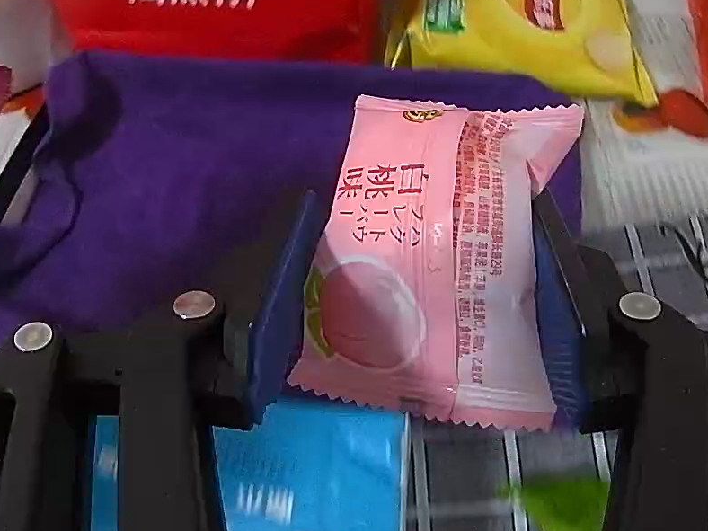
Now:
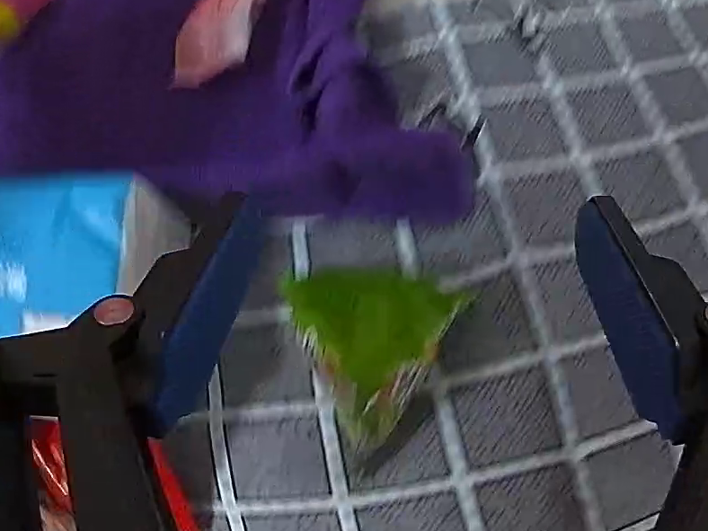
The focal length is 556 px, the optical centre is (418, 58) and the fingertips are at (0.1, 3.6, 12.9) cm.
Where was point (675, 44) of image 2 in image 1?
out of view
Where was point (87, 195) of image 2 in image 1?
[357, 426]
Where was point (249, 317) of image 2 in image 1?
[463, 508]
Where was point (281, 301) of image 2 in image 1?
[496, 496]
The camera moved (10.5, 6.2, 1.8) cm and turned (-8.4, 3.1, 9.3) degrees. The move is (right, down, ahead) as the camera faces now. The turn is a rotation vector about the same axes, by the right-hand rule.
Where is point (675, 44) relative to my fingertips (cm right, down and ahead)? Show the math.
Same point in image 1: out of view, so can't triangulate
Estimated depth ≈ 27.0 cm
Right of the camera ≈ 13.5 cm
Down from the camera ≈ -0.7 cm
Offset = (right, down, depth) − fingertips = (13.5, -0.7, 27.0) − (0.1, 3.6, 12.9) = (13.4, -4.3, 14.1) cm
Between the fingers? no
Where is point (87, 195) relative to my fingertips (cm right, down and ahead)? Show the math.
Same point in image 1: (357, 426)
Lens distortion: too large to triangulate
Estimated depth ≈ 16.7 cm
Right of the camera ≈ -11.7 cm
Down from the camera ≈ 4.8 cm
Offset = (right, down, depth) − fingertips = (-11.7, 4.8, 16.7) − (0.1, 3.6, 12.9) = (-11.8, 1.2, 3.8) cm
Between the fingers? no
